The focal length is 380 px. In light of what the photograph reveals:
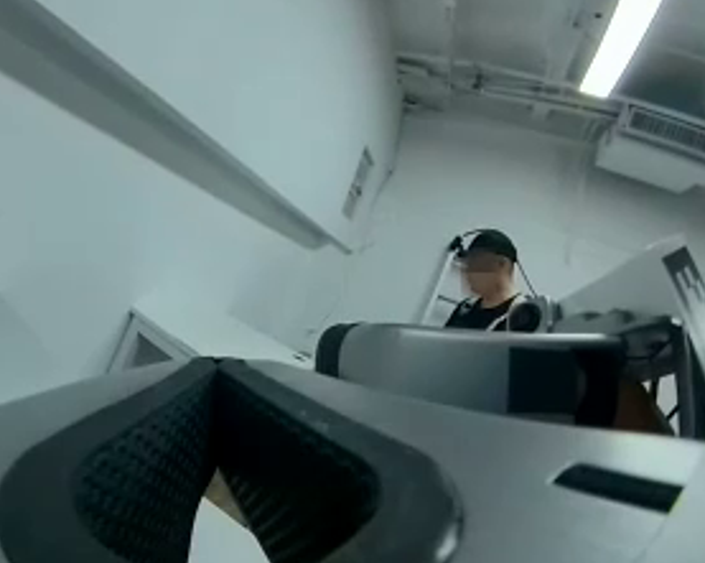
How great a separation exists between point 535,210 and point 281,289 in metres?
2.335

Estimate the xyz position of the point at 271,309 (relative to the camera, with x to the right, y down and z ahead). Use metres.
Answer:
(-0.530, 0.198, 2.609)

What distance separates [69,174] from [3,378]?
566 millimetres

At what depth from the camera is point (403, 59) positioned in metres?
2.881

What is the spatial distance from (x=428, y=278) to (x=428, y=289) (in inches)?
3.42

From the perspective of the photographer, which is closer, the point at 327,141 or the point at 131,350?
the point at 131,350

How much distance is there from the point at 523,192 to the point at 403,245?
115.6 cm

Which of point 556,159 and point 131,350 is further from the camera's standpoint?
point 556,159

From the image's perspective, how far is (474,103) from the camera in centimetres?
343.0

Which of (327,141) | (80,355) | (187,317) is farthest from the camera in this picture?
(327,141)

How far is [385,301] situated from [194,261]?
228.5 centimetres

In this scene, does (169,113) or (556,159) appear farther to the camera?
(556,159)

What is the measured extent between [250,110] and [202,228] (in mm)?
544

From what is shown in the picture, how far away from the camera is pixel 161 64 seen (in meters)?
0.781

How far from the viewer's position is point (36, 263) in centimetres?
83.1

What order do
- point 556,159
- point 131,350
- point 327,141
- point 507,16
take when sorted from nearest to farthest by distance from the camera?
1. point 131,350
2. point 327,141
3. point 507,16
4. point 556,159

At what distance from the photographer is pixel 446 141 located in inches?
141.71

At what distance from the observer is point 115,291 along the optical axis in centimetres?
118.2

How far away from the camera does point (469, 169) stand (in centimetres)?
356.1

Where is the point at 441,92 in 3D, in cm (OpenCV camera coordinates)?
(86.3, -157.8, 324.6)

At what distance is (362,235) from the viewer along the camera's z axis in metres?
3.628

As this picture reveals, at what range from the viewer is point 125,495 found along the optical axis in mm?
69

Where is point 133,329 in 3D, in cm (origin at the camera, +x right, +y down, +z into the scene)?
(-79.0, 21.8, 130.4)
